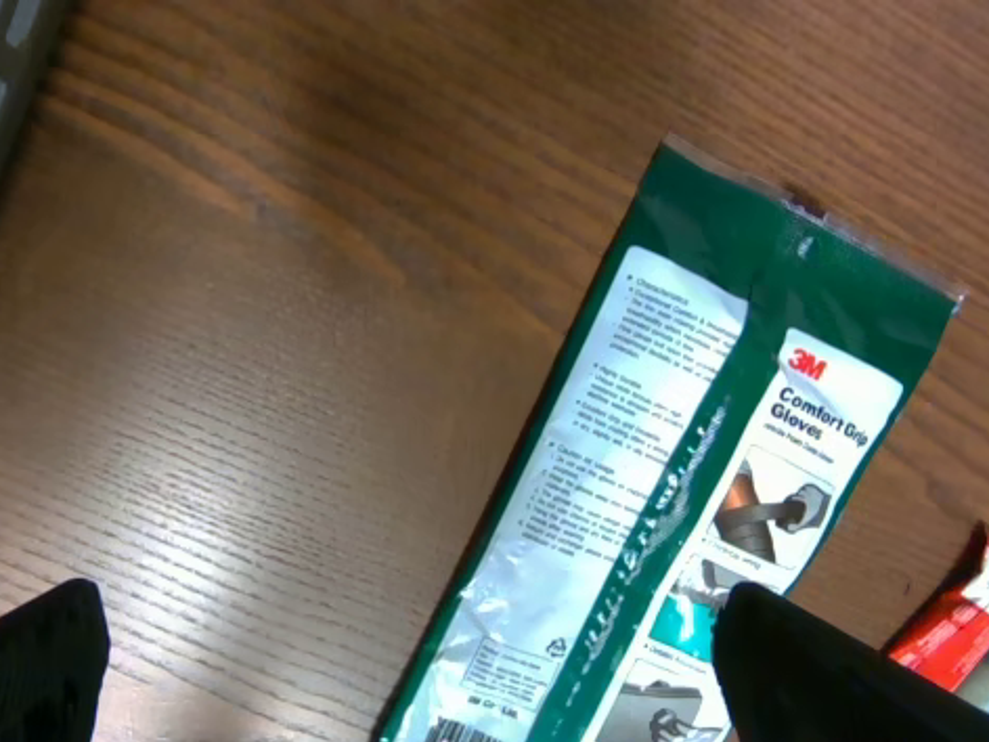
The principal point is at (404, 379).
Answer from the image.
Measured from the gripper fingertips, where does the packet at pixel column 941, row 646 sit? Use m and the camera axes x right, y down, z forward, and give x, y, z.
[0.229, 0.080, 0.191]
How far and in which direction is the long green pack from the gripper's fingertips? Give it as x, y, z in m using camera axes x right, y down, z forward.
[0.130, -0.047, 0.157]
